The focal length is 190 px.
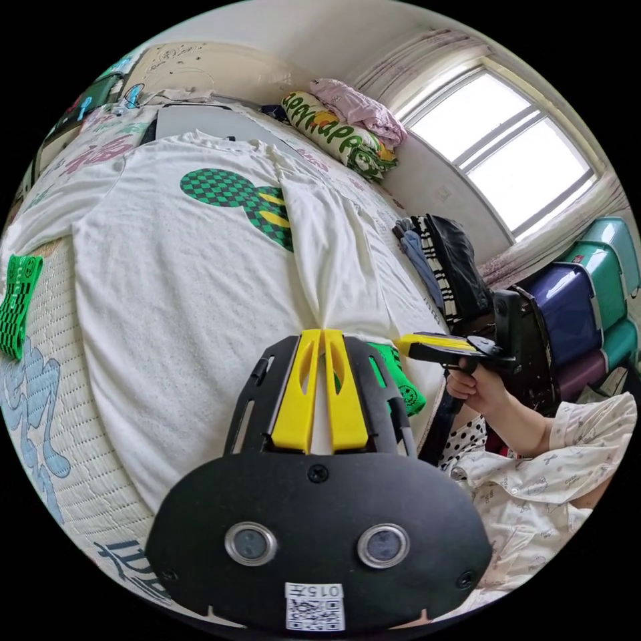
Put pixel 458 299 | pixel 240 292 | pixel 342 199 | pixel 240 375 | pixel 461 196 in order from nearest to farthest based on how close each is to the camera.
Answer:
pixel 240 375 < pixel 240 292 < pixel 342 199 < pixel 458 299 < pixel 461 196

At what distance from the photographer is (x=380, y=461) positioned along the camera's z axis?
0.05 metres

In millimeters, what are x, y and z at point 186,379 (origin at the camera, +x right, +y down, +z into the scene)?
(-138, 53, 158)

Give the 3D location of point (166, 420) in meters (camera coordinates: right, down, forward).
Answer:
(-0.150, 0.090, 0.130)

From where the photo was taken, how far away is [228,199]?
0.931 ft

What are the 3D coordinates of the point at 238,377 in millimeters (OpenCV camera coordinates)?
(-91, 55, 188)

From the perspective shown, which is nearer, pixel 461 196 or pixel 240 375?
pixel 240 375

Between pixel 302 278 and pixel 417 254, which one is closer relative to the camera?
pixel 302 278

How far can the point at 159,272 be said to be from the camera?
175mm

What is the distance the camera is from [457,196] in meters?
1.29

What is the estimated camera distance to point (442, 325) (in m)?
0.70

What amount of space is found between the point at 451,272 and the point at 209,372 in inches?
36.17

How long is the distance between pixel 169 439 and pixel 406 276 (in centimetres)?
70.7

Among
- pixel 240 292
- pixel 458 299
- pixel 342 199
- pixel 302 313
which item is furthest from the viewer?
pixel 458 299

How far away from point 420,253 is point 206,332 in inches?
34.89

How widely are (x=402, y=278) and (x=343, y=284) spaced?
0.32 metres

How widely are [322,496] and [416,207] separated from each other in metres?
2.28

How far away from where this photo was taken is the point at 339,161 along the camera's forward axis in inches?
50.18

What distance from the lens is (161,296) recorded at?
0.17 m

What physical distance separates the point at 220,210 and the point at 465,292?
0.93 meters

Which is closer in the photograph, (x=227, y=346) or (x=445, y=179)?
(x=227, y=346)

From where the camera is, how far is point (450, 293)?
70.6cm

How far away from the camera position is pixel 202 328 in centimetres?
18.6
